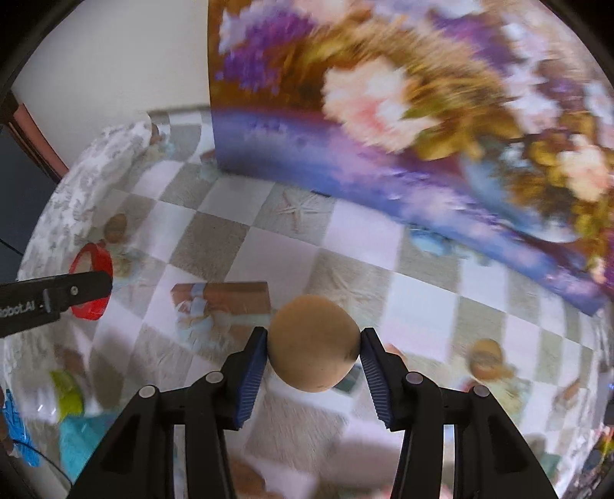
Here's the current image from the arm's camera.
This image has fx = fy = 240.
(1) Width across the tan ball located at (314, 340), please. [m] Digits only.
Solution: 0.047
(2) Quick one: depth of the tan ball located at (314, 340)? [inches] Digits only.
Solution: 4.3
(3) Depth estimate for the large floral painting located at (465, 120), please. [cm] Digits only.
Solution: 11.6
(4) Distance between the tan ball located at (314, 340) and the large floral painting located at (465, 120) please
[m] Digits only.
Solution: 0.179
